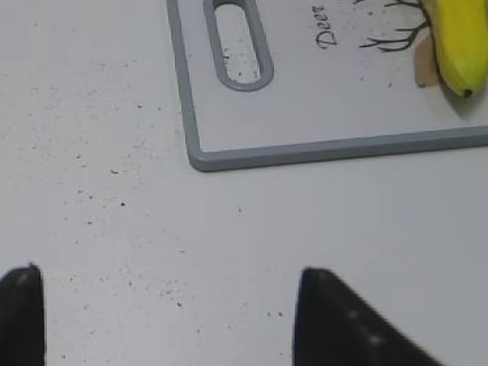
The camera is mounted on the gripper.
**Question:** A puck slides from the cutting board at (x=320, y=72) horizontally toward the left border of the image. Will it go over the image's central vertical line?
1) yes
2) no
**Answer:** 1)

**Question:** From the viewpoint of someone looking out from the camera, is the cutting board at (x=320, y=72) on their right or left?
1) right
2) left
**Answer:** 1)

